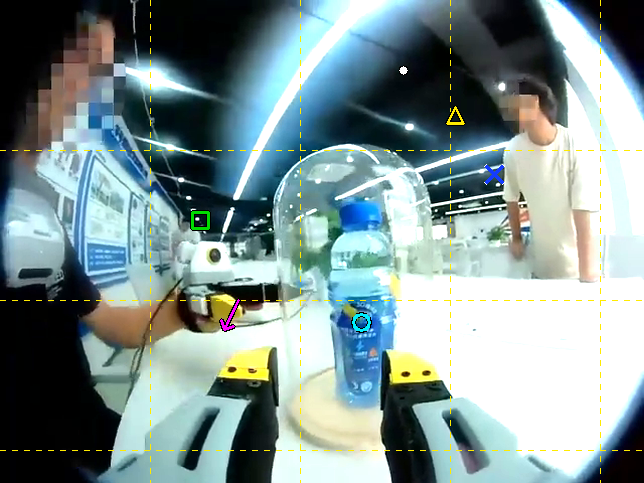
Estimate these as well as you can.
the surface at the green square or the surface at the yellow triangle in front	the surface at the yellow triangle
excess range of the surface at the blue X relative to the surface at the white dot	1.9 m
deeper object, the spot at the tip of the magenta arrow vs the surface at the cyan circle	the spot at the tip of the magenta arrow
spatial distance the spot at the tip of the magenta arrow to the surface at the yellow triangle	3.6 m
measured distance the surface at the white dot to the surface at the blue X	3.6 m
